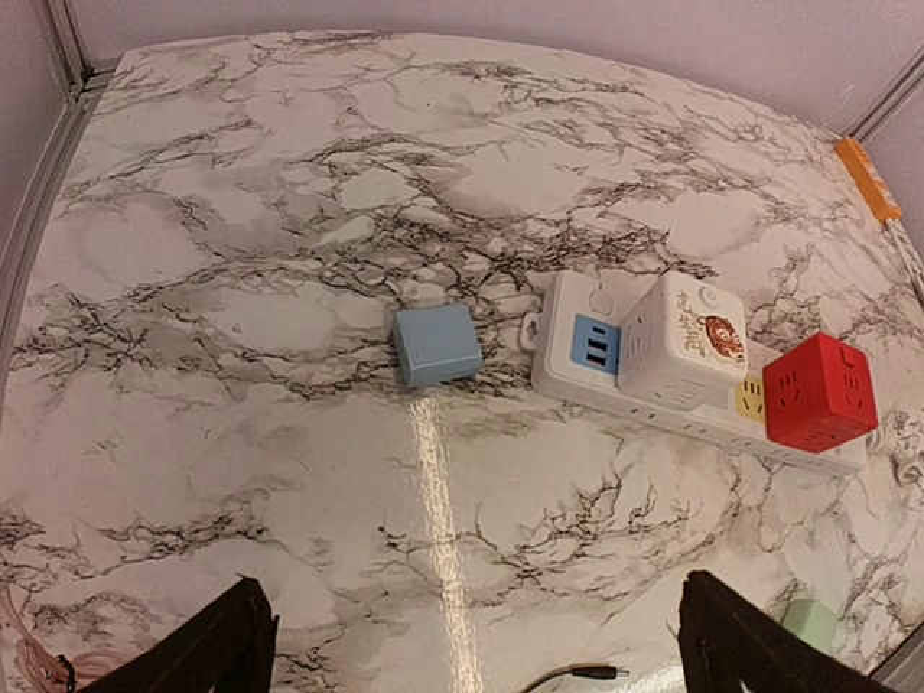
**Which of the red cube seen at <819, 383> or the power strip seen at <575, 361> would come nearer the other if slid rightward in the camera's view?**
the power strip

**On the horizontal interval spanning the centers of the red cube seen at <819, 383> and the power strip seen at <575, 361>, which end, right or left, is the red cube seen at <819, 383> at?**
right

